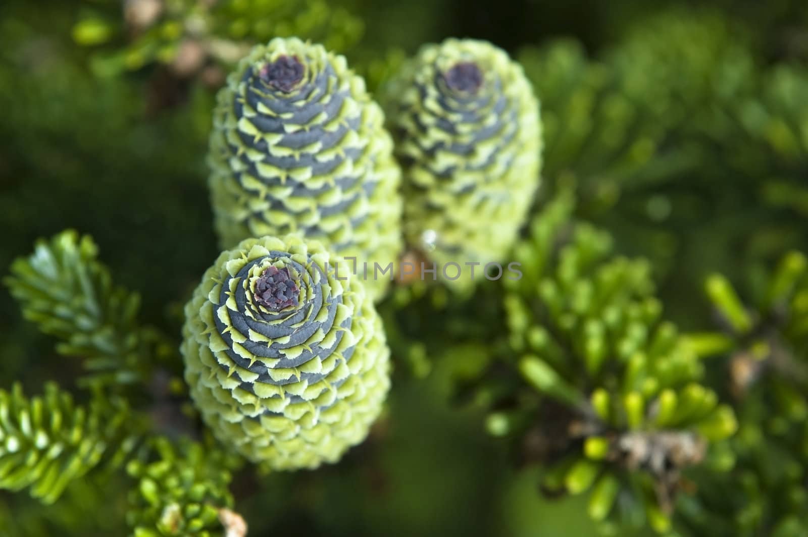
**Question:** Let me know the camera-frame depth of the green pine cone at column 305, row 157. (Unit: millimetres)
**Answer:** Approximately 218 mm.

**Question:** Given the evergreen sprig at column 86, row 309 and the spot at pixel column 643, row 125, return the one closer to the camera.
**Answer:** The evergreen sprig at column 86, row 309.

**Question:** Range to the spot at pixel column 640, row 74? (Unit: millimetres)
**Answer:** Approximately 297 mm.

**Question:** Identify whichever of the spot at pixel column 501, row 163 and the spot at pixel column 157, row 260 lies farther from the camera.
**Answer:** The spot at pixel column 157, row 260.

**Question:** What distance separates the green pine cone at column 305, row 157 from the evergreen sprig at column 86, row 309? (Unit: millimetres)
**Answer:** Approximately 57 mm.

